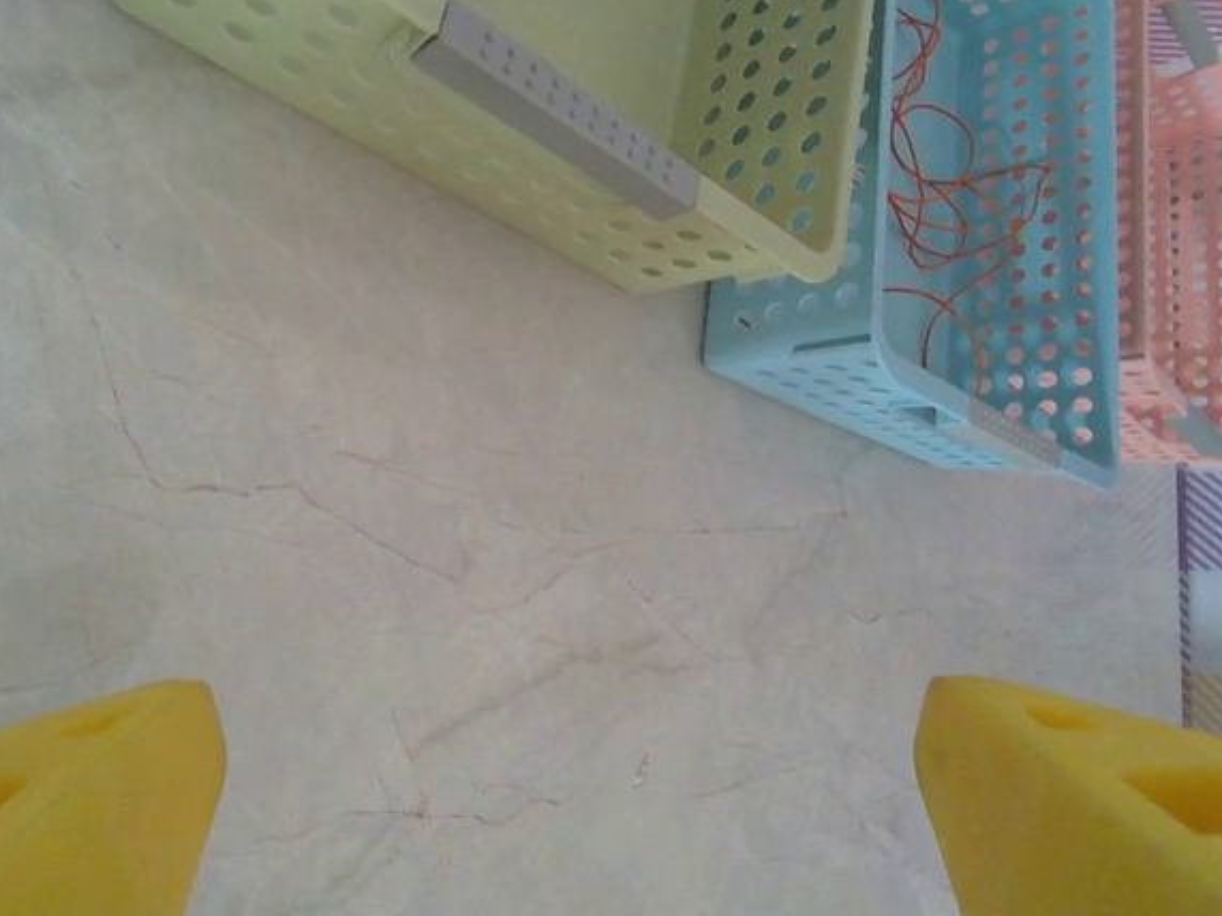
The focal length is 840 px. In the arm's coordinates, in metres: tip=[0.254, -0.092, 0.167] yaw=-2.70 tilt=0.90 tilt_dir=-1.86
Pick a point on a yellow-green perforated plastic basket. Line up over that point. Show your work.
Yellow-green perforated plastic basket: pixel (623, 69)
Going straight down, the gripper lands at: (171, 630)
Offset right in the picture ≈ 0.147 m
Offset up in the picture ≈ 0.201 m
Picture right, in the arm's axes = (cos(yaw), sin(yaw)) = (cos(-2.70), sin(-2.70)) = (-0.904, -0.427)
Picture up, in the arm's axes = (-sin(yaw), cos(yaw)) = (0.427, -0.904)
Move = offset right × picture right + offset up × picture up = 0.147 × (-0.904, -0.427) + 0.201 × (0.427, -0.904) = (-0.047, -0.244) m
Target = tip + move = (0.254, -0.092) + (-0.047, -0.244) = (0.207, -0.336) m
Length of the move = √((-0.047)² + (-0.244)²) = 0.248 m
Lined up before moving (within 0.02 m)? 0.248 ≥ 0.02, so no
